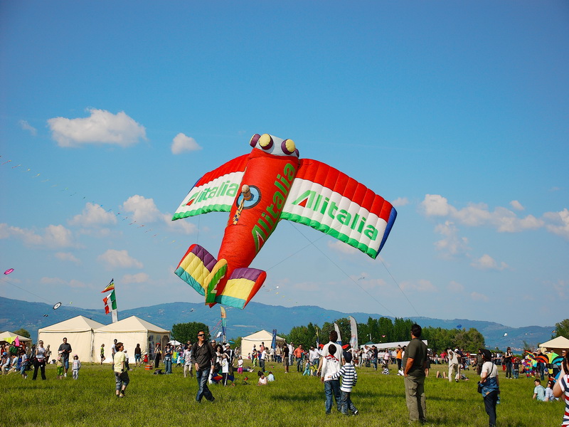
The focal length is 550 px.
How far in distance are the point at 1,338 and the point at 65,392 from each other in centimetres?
2728

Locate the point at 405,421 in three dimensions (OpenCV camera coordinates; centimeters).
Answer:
(215, 372, 980)

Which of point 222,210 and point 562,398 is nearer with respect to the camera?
point 562,398

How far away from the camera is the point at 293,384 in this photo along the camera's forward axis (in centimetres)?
1772

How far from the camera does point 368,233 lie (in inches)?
702

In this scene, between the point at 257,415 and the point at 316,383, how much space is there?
27.2 ft

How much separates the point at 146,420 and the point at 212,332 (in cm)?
874

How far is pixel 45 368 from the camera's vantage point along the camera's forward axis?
2662 cm

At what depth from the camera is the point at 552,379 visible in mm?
14922

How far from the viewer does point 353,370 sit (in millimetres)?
10930

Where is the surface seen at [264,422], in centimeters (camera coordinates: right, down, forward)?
(-35, 358, 941)

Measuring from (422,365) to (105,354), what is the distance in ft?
95.0

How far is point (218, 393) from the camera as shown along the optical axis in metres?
14.2

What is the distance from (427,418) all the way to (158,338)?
1111 inches

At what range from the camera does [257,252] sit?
1738 cm

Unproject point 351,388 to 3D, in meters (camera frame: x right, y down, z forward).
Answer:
(1.32, 3.47, 10.89)

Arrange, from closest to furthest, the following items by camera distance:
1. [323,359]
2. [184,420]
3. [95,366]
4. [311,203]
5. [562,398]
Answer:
[184,420] < [323,359] < [562,398] < [311,203] < [95,366]

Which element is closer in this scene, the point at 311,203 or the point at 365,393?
the point at 365,393

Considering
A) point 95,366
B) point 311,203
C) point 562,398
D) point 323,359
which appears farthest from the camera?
point 95,366

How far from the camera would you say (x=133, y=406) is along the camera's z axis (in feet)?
37.2

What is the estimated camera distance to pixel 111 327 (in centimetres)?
3488

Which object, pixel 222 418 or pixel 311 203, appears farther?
pixel 311 203

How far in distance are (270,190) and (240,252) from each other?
2394 mm
